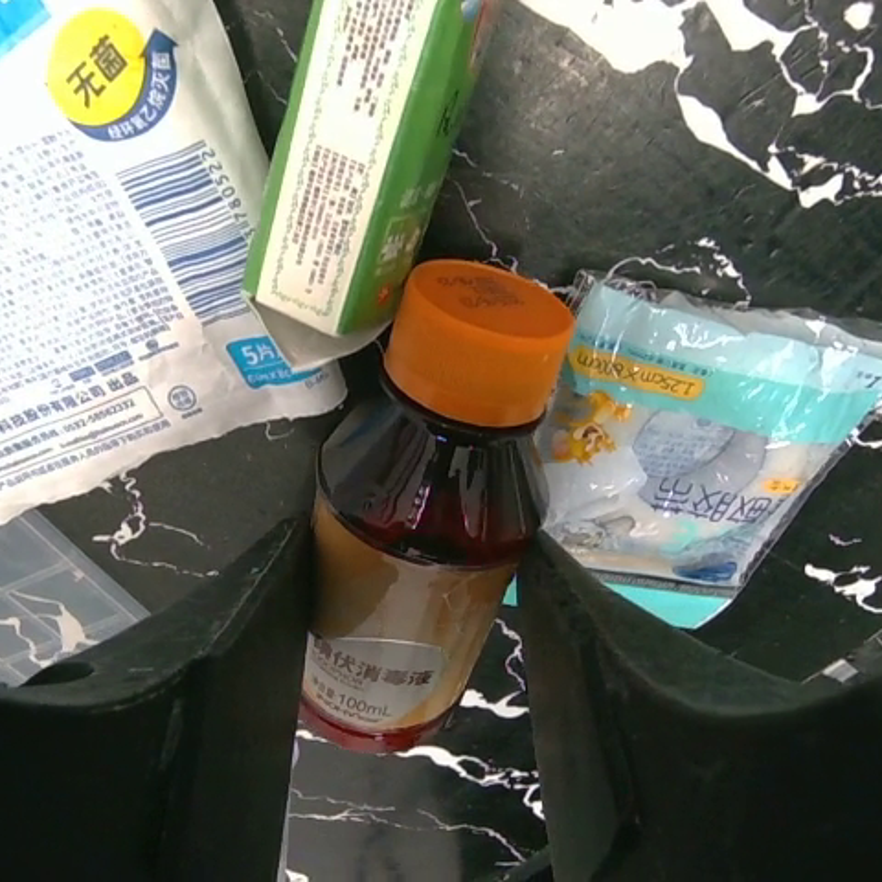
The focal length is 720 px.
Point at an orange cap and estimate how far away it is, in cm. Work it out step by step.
Pixel: (480, 335)
Edge pixels: (398, 318), (558, 372)
Span in pixels = sqrt((558 - 398)^2 + (372 - 318)^2) = 169 px
True span ≈ 2.7 cm
Depth = focal length * true span / span in pixels = 720 * 2.7 / 169 = 11.5 cm
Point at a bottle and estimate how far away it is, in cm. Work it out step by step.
Pixel: (430, 504)
Edge pixels: (319, 458), (520, 552)
Span in pixels = sqrt((520 - 319)^2 + (552 - 458)^2) = 222 px
True span ≈ 3.9 cm
Depth = focal length * true span / span in pixels = 720 * 3.9 / 222 = 12.6 cm
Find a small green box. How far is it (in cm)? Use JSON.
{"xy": [386, 74], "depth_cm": 8.5}
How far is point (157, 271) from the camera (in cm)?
11.6
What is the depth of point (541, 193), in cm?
12.9
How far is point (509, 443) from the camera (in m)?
0.12
